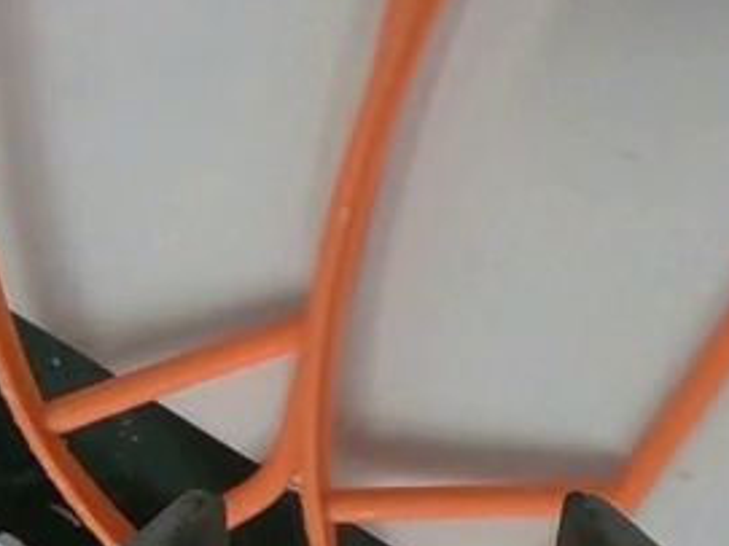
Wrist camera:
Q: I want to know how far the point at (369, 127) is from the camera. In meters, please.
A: Approx. 0.22m.
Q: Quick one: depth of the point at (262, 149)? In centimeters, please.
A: Approx. 23cm.
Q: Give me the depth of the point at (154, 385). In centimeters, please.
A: Approx. 23cm.
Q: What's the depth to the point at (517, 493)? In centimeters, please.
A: Approx. 23cm.
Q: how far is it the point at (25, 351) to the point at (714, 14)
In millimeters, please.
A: Approx. 151mm.
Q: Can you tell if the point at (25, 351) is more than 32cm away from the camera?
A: No.
